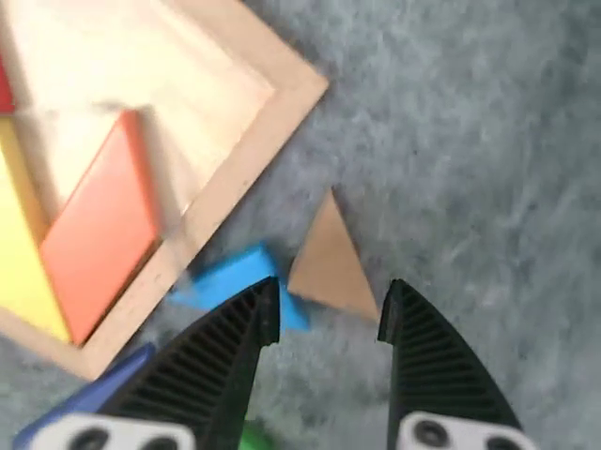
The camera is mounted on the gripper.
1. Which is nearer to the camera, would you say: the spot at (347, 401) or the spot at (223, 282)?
The spot at (223, 282).
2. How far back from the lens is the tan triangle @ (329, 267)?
0.136 metres.
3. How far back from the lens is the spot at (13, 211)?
0.120 metres.
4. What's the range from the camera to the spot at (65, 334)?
0.133 metres.
